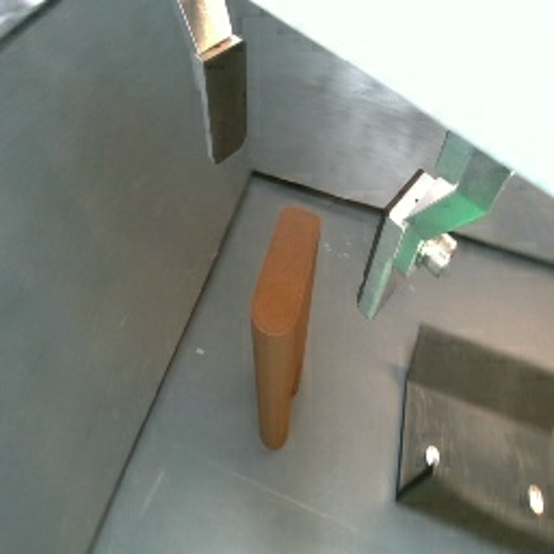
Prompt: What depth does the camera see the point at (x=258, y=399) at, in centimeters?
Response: About 22.5 cm.

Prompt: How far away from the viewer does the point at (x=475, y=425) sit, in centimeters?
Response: About 28.2 cm.

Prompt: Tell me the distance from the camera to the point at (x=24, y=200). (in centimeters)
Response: About 24.1 cm.

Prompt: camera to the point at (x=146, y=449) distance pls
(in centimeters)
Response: About 28.1 cm.

